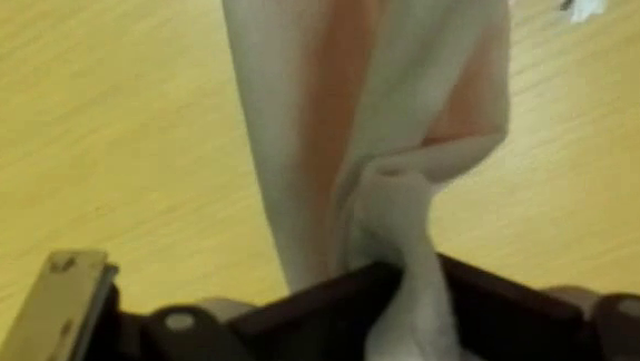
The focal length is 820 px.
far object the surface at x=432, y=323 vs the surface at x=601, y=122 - The surface at x=601, y=122
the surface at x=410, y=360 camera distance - 14 cm
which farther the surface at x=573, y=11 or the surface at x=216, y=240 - The surface at x=216, y=240
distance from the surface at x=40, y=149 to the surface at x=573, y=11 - 24 cm
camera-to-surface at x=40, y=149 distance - 38 cm
